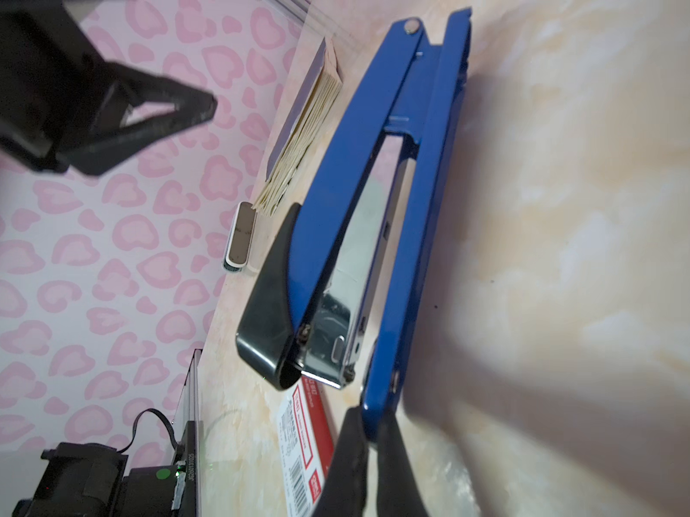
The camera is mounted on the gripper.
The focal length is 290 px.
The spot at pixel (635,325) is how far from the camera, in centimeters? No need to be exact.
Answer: 6
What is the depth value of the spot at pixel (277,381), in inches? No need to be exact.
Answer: 4
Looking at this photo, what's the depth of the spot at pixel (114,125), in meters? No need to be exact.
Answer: 0.18
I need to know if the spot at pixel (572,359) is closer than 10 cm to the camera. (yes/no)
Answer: yes
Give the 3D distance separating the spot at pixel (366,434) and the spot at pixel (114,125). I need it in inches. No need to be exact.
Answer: 8
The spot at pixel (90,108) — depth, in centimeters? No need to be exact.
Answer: 17
